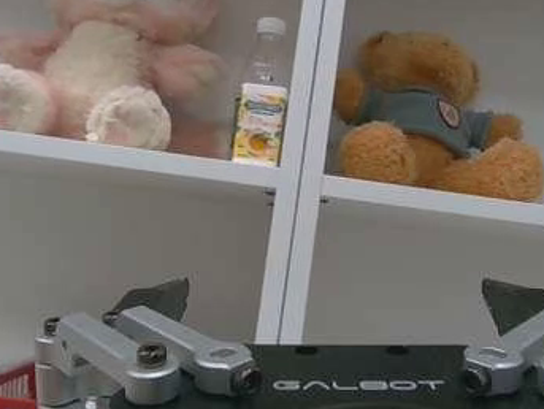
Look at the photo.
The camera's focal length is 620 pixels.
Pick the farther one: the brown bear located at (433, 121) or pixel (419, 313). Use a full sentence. Between the brown bear located at (433, 121) and pixel (419, 313), the one lying at greater depth is pixel (419, 313).
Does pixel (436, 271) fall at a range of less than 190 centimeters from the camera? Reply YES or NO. YES
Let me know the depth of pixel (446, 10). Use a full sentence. In this image, the depth of pixel (446, 10) is roughly 78.8 centimeters.
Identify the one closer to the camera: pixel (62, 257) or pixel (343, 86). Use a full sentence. Comparing pixel (62, 257) with pixel (343, 86), the nearer to the camera is pixel (343, 86).
